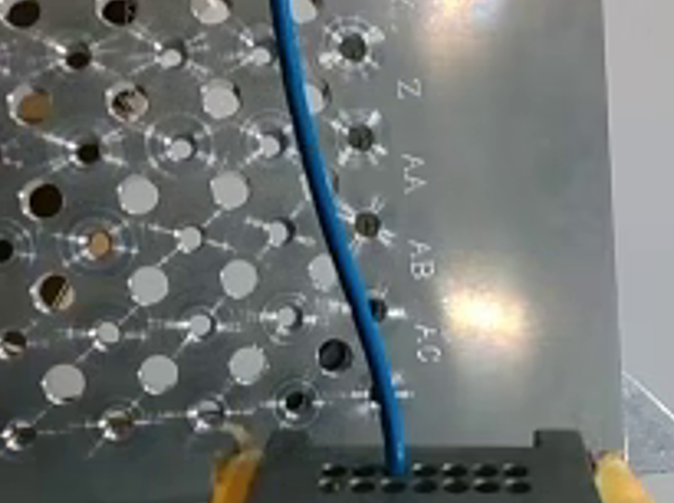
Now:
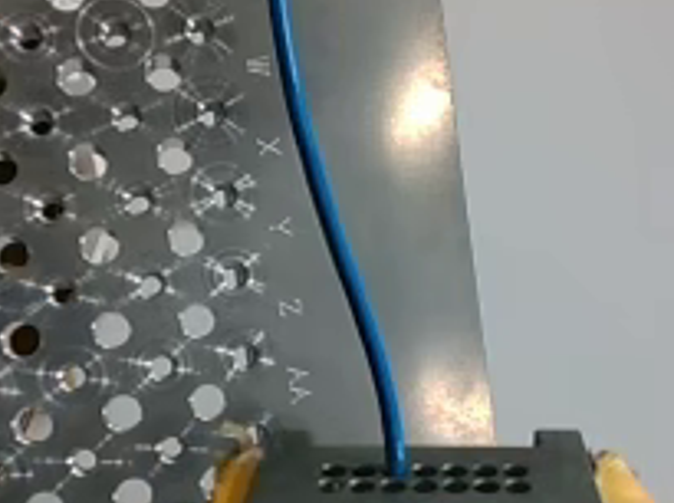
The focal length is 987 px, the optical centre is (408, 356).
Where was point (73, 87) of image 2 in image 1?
out of view
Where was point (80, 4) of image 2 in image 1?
out of view
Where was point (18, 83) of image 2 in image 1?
out of view
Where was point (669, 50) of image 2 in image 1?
out of view
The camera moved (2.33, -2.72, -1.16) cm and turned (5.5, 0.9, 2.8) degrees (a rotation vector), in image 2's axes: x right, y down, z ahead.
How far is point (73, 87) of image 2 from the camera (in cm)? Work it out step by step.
In image 1: out of view, so can't triangulate
Depth by eye ≈ 23.4 cm
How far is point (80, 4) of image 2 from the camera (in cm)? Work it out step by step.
In image 1: out of view, so can't triangulate
Depth by eye ≈ 23.5 cm
